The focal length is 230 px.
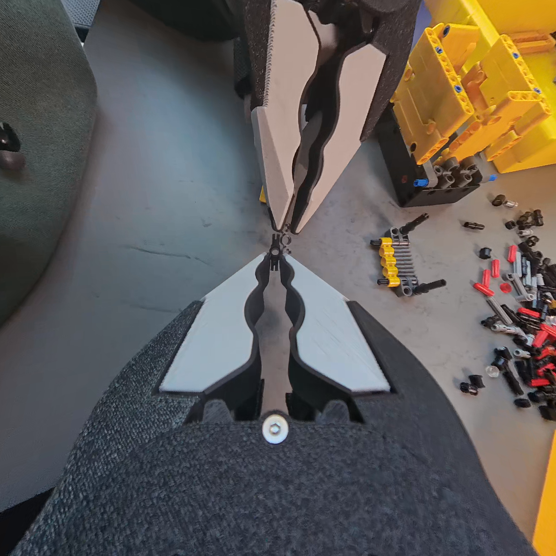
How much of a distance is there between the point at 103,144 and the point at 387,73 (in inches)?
7.57

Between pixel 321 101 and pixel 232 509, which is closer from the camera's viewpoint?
pixel 232 509

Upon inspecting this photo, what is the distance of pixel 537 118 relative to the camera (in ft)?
0.497

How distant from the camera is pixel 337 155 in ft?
0.442

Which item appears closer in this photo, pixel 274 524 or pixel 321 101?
pixel 274 524

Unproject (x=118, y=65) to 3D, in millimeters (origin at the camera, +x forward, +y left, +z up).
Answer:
(190, 130, 173)

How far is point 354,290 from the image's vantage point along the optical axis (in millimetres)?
174

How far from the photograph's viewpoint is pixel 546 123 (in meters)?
0.181

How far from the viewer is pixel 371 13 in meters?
0.112

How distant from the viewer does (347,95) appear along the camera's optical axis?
0.406 feet

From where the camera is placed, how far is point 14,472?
0.116 metres

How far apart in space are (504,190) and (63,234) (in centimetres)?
37.1

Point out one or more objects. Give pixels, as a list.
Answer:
- thin black pin (274, 251)

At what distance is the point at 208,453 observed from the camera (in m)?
0.048

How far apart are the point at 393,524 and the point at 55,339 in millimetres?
175

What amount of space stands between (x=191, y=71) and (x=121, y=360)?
23.7cm

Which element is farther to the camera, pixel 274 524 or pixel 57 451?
pixel 57 451

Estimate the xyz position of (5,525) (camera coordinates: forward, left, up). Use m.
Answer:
(0.103, 0.120, -0.109)
